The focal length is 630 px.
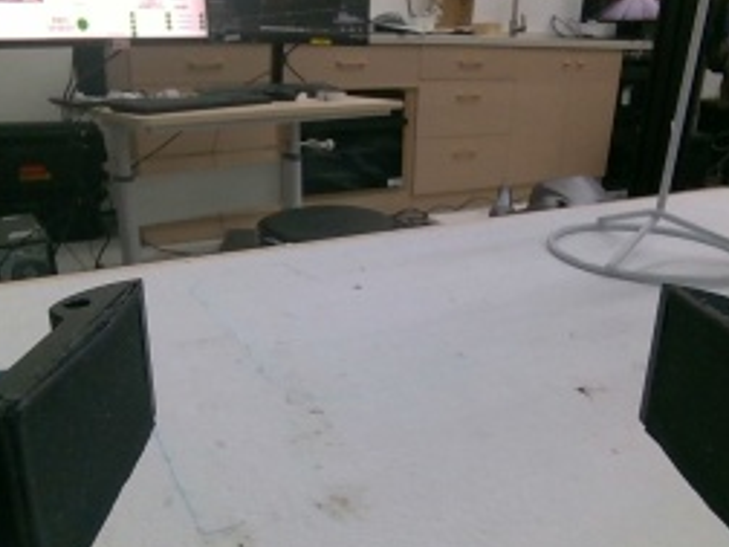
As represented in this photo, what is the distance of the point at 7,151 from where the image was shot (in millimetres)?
1966

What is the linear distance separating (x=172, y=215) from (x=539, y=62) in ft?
5.45

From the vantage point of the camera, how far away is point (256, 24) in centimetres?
165.9

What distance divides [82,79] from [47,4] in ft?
0.86

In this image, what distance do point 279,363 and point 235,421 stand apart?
0.195ft

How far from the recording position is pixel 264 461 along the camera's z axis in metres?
0.23

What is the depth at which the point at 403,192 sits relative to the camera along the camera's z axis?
2531 mm

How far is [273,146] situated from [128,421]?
76.31 inches

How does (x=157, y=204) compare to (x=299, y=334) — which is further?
(x=157, y=204)

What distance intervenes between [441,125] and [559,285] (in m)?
2.13

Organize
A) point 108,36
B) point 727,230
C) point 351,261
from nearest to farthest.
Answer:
point 351,261 → point 727,230 → point 108,36

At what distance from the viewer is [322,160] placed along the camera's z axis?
2.34 m

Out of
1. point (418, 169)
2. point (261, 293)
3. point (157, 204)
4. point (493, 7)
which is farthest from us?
point (493, 7)

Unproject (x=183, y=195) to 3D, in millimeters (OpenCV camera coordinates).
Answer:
(-553, -238, 1899)

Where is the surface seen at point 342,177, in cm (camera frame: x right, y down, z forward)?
(-8.6, -36.3, 240.4)

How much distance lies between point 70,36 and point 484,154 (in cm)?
169.5

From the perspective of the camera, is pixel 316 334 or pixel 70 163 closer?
pixel 316 334

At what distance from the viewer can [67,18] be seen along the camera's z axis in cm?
140.5

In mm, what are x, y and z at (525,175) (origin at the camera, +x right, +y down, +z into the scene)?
(694, -427, 2775)

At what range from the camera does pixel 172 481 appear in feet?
0.71

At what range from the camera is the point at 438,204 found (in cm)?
260.5

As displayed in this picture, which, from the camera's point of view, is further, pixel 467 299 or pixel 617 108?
pixel 617 108

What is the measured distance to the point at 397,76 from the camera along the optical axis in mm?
2359
